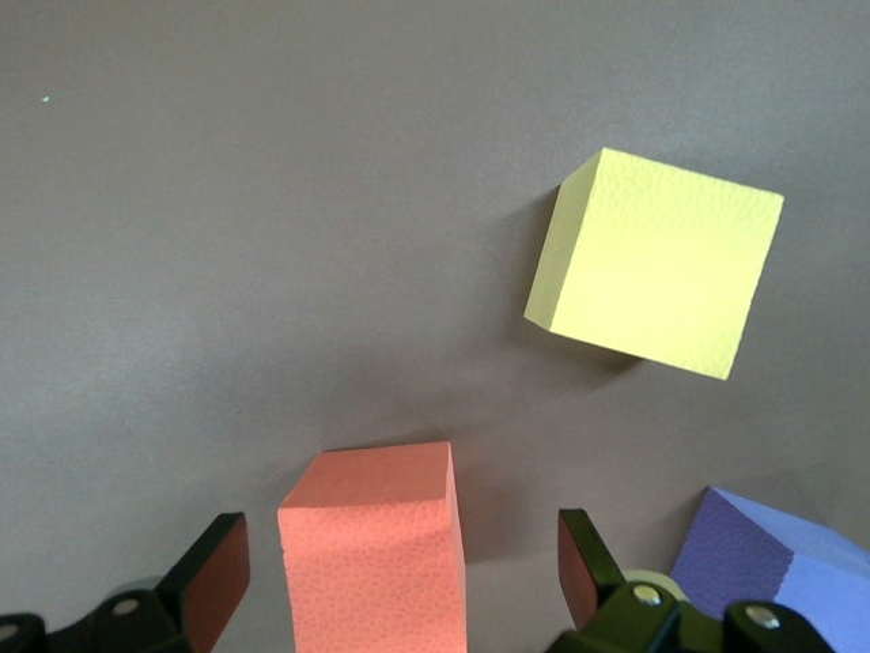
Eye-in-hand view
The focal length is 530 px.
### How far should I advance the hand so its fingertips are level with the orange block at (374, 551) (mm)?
Close to 12 mm.

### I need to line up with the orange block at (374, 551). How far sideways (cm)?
1.1 cm left.

